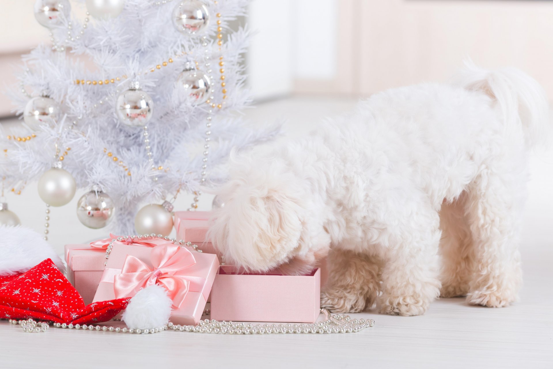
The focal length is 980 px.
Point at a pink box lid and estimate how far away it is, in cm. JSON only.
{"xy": [193, 295], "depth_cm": 119.4}
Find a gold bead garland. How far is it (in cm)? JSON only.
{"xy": [124, 76], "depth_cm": 149.7}
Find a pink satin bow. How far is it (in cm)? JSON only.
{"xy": [156, 273], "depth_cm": 120.9}
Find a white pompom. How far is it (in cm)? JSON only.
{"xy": [148, 308], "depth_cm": 115.8}
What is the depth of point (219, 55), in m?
1.55
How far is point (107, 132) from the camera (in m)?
1.55
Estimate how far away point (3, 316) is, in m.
1.20
